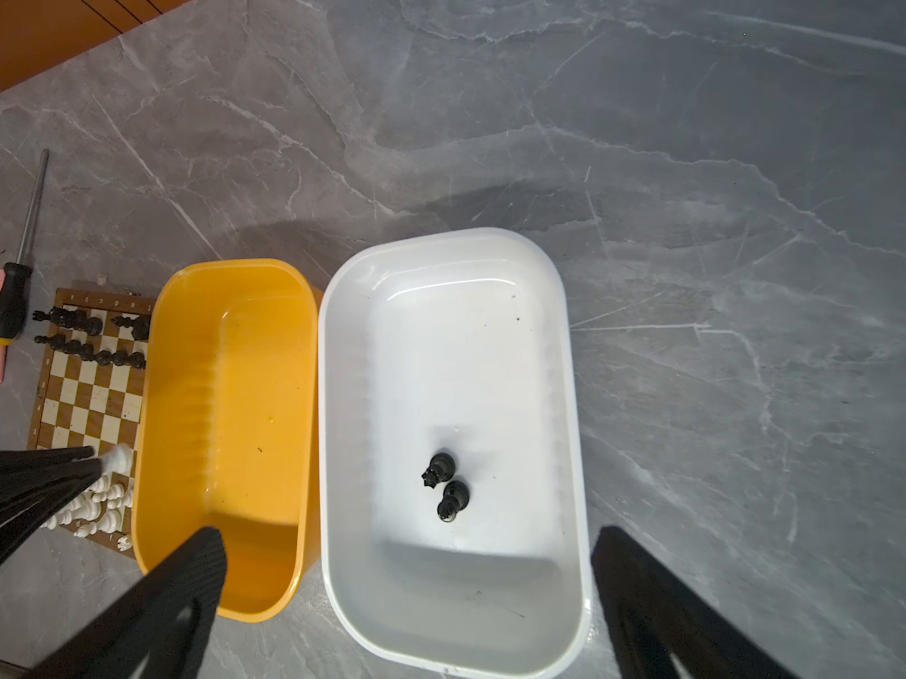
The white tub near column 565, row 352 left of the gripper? Nope
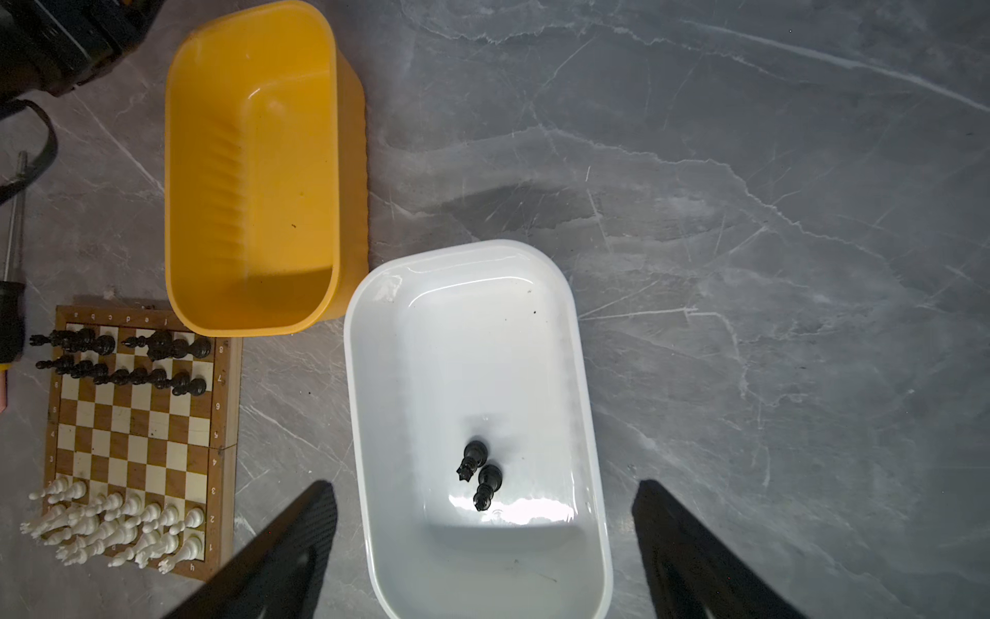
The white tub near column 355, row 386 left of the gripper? Yep
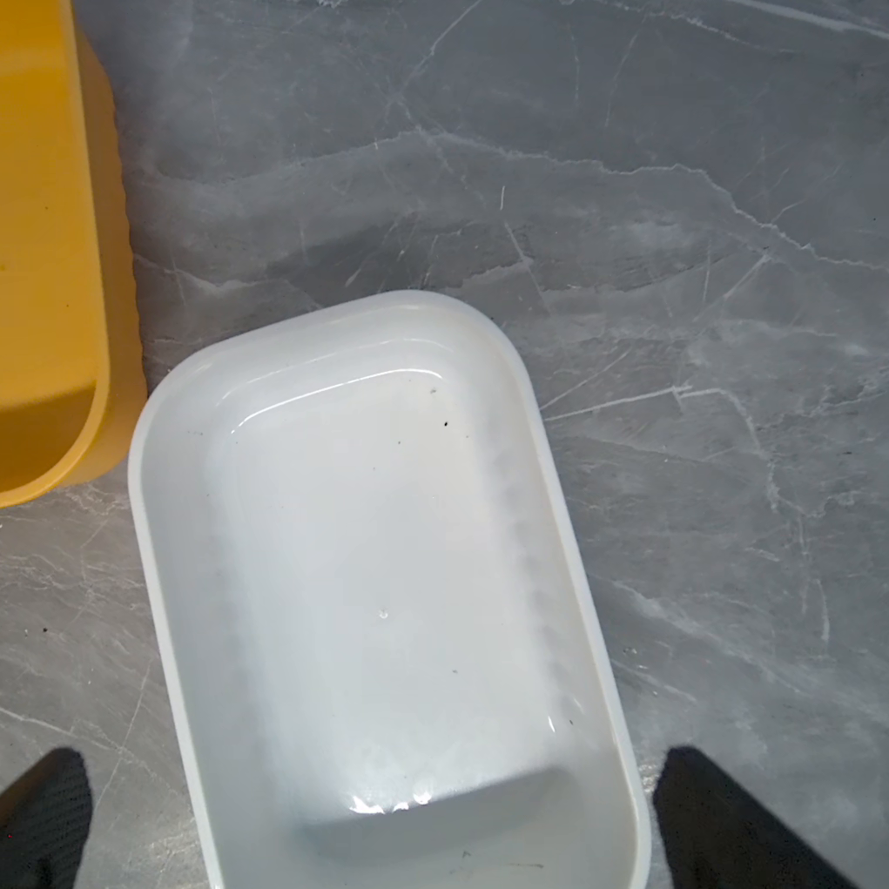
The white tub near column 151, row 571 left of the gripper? Yep
